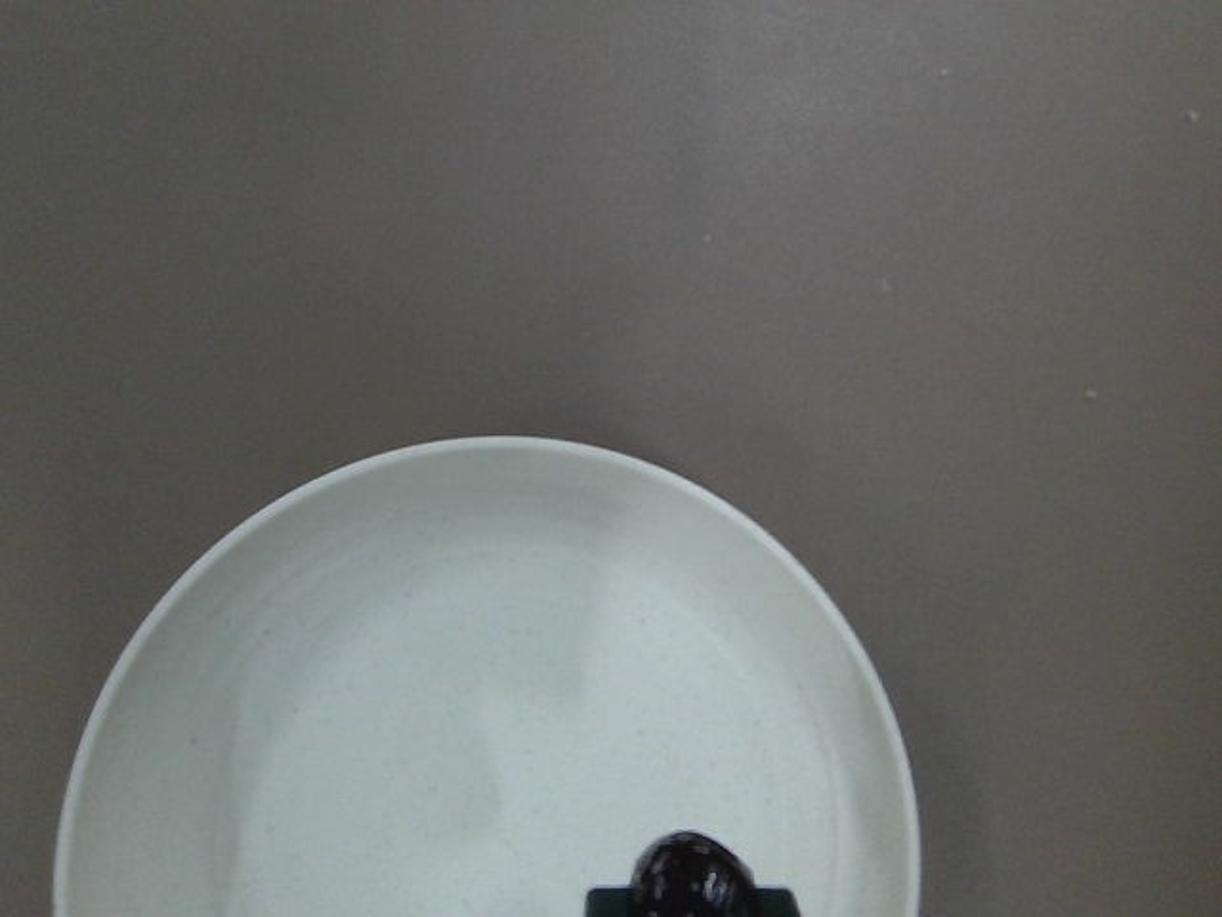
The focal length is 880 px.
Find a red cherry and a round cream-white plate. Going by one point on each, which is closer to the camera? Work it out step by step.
Red cherry: at (692, 875), depth ≈ 13.8 cm
Round cream-white plate: at (384, 726), depth ≈ 22.8 cm
Compare the depths: 13.8 < 22.8
Answer: red cherry
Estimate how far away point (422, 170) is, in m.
0.248
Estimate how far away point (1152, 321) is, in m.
0.262
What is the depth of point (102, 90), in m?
0.242
